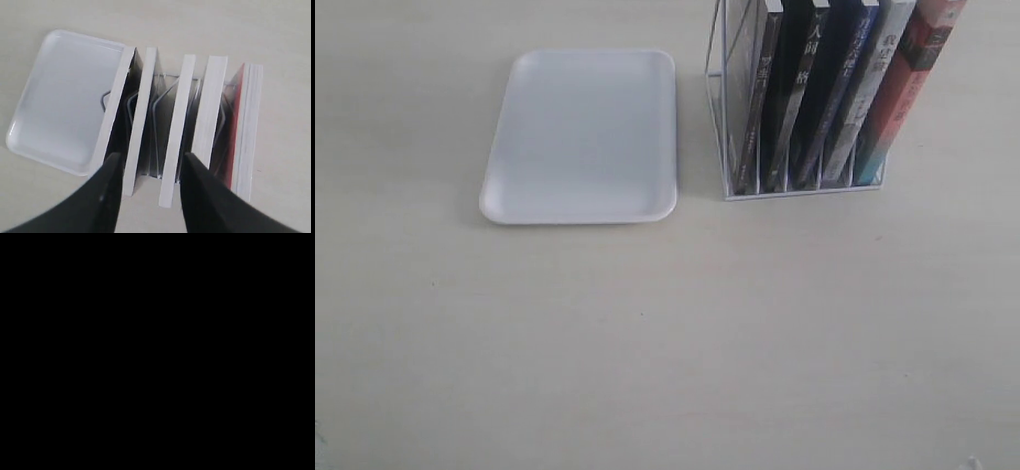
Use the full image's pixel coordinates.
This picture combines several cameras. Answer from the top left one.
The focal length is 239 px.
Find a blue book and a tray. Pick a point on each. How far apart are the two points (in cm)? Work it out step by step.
Blue book: at (178, 126), depth ≈ 22.1 cm
Tray: at (58, 97), depth ≈ 47.1 cm
Gap across the image ≈ 21.3 cm
Depth gap = 47.1 − 22.1 = 25.0 cm
Straight-line distance = √(gap across the image² + depth gap²) = √(21.3² + 25.0²) = 32.8 cm
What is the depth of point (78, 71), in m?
0.475
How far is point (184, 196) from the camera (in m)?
0.109
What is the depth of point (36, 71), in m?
0.489
